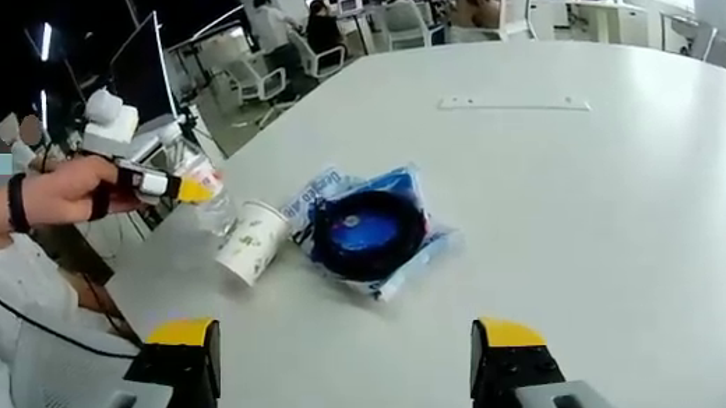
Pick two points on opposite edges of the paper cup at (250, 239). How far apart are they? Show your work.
Physical span ~ 5.1 cm
Edge pixels: (233, 229), (274, 254)
Apparent span = sqrt((274 - 233)**2 + (254 - 229)**2) = 48 px
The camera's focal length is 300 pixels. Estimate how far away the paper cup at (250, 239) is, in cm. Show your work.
Depth = focal length * physical span / apparent span = 300 * 5.1 / 48 = 31.9 cm
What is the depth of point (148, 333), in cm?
28.3
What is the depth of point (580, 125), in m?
0.332
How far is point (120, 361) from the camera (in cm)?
22.2
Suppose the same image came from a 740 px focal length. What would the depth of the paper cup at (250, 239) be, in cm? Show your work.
Depth = focal length * physical span / apparent span = 740 * 5.1 / 48 = 78.6 cm
